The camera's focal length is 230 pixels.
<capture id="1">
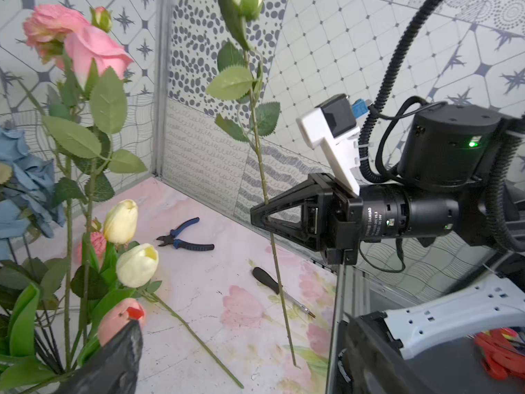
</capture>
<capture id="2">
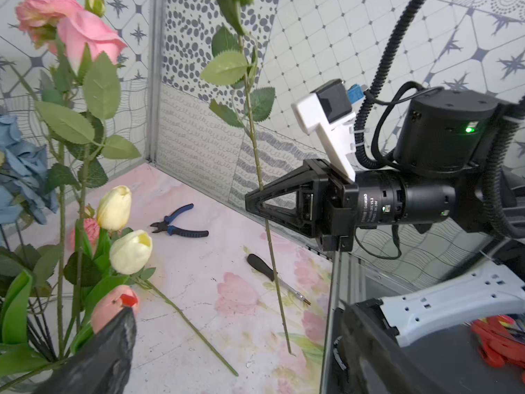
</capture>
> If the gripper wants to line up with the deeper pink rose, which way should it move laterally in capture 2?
Left
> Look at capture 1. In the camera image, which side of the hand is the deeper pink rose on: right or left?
Left
